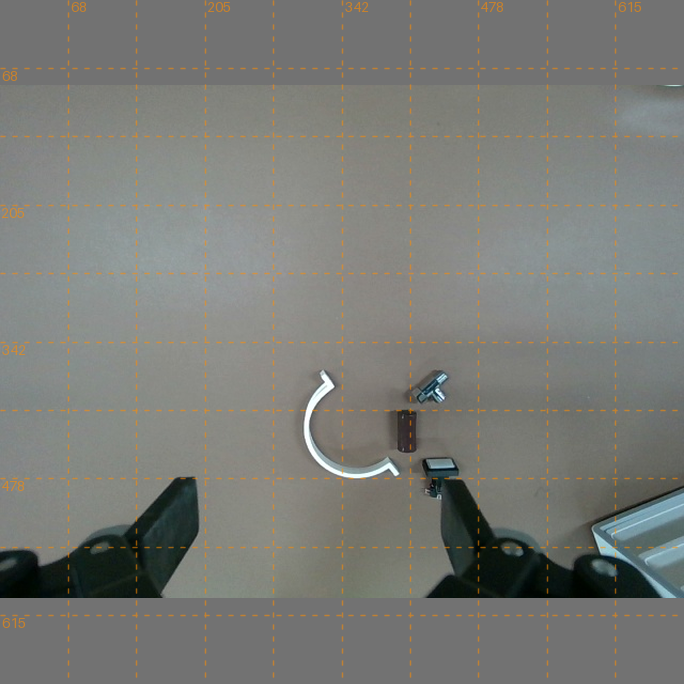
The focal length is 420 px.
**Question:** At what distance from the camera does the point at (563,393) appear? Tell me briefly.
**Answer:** Roughly 66.5 cm.

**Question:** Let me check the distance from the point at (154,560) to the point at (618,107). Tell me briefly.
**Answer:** They're about 79.6 cm apart.

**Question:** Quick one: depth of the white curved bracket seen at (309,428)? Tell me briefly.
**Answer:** 64.7 cm from the camera.

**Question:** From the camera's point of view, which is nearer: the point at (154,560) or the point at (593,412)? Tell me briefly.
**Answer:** It's the point at (154,560).

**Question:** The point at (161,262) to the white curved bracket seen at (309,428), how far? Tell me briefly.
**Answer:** Best guess: 33.2 cm.

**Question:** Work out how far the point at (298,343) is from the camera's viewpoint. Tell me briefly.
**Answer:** 63.1 cm, roughly.

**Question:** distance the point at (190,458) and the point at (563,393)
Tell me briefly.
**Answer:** They're about 60.3 cm apart.

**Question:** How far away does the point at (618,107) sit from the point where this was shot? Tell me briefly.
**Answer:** Estimated at 61.4 cm.

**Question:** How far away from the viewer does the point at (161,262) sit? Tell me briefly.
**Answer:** 60.5 cm, roughly.

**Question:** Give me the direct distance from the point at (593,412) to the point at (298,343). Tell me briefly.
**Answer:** Just about 49.2 cm.

